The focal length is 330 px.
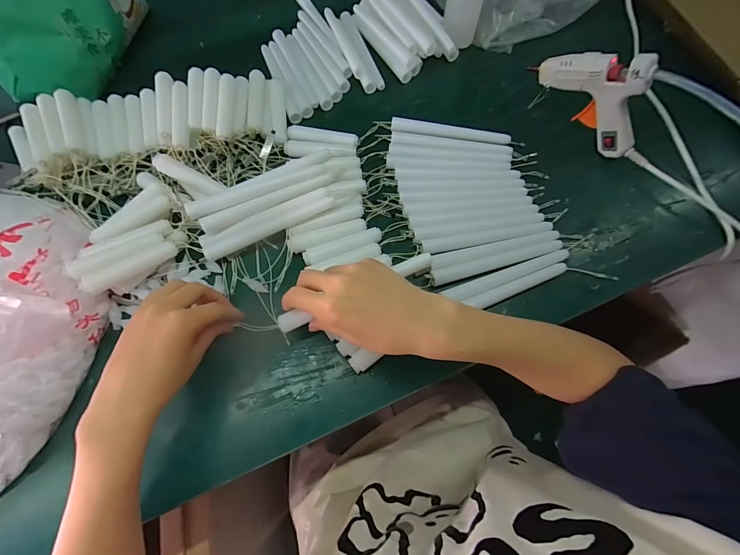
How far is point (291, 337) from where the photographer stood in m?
0.343

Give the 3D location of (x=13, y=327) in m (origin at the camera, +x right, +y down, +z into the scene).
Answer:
(-0.237, 0.033, 0.222)

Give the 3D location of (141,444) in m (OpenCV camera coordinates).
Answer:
(-0.177, 0.129, 0.259)

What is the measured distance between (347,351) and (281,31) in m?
0.472

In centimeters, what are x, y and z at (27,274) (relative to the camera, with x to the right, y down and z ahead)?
(-32.4, -0.3, 31.6)

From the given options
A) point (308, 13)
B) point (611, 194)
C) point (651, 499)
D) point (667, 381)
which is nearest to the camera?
point (651, 499)

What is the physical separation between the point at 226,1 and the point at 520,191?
535 millimetres

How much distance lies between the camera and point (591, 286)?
0.344m

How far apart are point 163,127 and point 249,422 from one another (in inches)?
13.66

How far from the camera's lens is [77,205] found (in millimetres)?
394

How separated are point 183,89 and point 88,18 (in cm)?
14.3

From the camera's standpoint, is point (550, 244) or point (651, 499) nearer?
point (651, 499)

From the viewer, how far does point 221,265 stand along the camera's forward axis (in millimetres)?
374

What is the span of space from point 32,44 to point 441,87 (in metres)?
0.504

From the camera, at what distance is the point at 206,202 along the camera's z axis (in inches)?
13.96

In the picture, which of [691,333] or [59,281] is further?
[691,333]

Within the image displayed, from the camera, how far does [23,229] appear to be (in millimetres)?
330

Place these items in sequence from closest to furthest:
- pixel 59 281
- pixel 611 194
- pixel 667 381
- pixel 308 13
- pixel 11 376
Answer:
pixel 11 376
pixel 59 281
pixel 611 194
pixel 308 13
pixel 667 381

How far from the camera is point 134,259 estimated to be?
34.4 centimetres

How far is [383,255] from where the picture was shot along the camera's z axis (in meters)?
0.359

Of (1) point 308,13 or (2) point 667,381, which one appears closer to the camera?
(1) point 308,13

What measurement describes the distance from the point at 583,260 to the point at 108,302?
1.661ft

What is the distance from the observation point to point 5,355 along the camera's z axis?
21.9 centimetres
